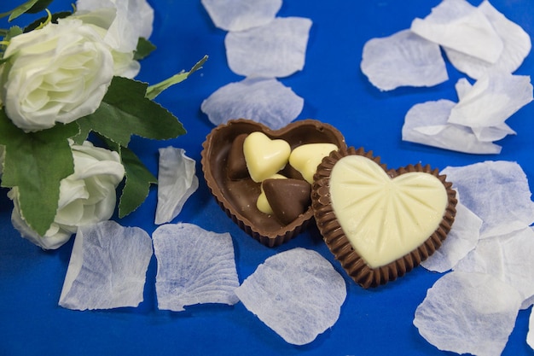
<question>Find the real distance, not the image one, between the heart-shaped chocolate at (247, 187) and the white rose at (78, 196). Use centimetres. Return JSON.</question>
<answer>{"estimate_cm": 8.7}</answer>
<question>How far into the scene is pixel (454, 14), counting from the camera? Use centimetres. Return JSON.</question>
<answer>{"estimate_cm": 56.5}</answer>
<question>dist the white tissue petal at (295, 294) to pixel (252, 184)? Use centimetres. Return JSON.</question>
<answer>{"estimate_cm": 6.4}</answer>
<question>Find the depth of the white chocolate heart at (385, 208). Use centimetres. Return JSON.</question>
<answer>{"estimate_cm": 46.1}</answer>
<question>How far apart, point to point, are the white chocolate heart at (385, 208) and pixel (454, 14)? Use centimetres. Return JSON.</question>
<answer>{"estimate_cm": 16.0}</answer>
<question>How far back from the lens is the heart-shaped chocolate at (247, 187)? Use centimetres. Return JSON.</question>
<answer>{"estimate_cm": 49.4}</answer>
